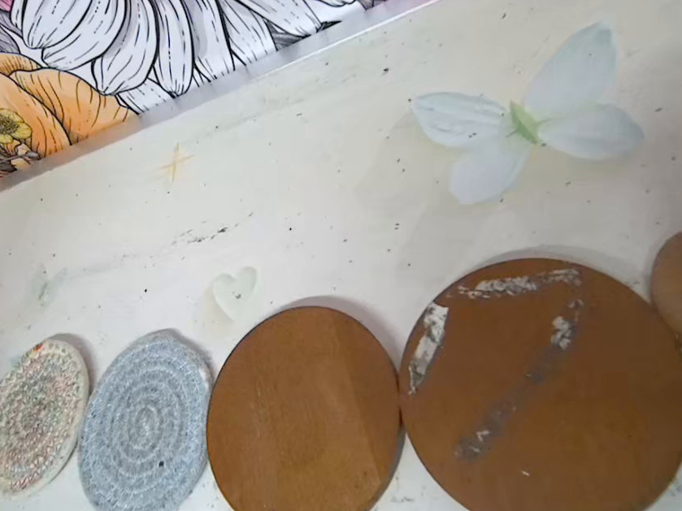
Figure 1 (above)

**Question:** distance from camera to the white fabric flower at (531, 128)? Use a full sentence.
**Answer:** The camera is separated from the white fabric flower at (531, 128) by 31.4 centimetres.

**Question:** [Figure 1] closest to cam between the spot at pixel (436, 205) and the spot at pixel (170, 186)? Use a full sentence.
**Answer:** Between the spot at pixel (436, 205) and the spot at pixel (170, 186), the one more in the foreground is the spot at pixel (436, 205).

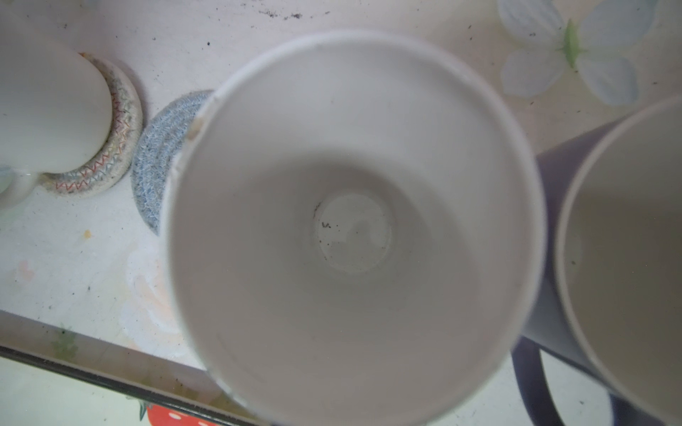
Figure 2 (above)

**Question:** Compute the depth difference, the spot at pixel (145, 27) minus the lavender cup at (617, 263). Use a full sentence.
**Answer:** Along the optical axis, the spot at pixel (145, 27) is offset behind the lavender cup at (617, 263) by 6.3 centimetres.

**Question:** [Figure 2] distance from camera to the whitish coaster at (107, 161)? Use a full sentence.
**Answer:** The whitish coaster at (107, 161) sits 17.9 centimetres from the camera.

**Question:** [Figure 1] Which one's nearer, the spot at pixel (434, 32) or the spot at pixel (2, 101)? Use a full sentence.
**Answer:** The spot at pixel (434, 32) and the spot at pixel (2, 101) differ in depth, and the closer of them is the spot at pixel (434, 32).

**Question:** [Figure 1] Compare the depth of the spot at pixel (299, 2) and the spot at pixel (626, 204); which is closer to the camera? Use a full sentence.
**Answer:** Between the spot at pixel (299, 2) and the spot at pixel (626, 204), the one closer to the camera is the spot at pixel (626, 204).

